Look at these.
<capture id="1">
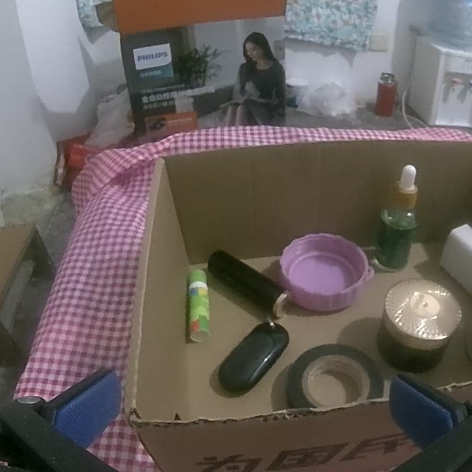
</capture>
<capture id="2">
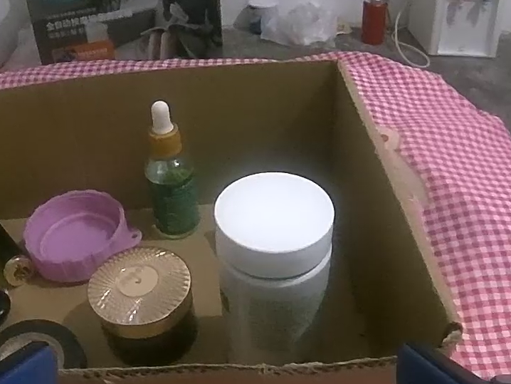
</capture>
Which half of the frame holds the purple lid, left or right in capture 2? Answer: left
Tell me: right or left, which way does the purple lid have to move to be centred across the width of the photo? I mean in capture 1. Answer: left
